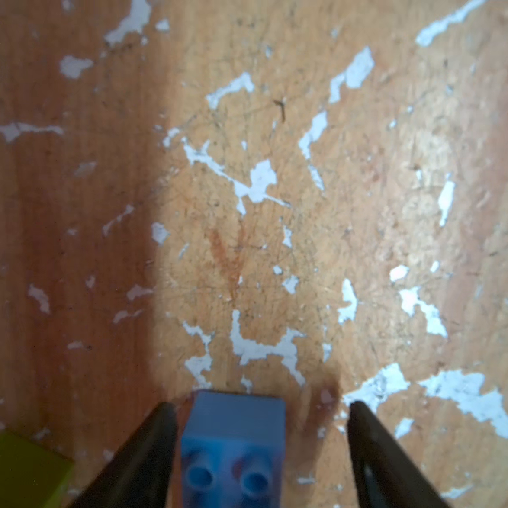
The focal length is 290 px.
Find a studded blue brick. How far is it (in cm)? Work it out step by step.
Location: (233, 442)
Edge pixels: (181, 455), (284, 455)
Apparent size = 284 - 181 = 103 px
Actual size ≈ 3.1 cm
Depth = focal length · actual size / apparent size = 290 · 3.1 / 103 = 8.7 cm
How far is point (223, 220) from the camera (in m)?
0.092
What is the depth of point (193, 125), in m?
0.087
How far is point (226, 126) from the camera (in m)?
0.087
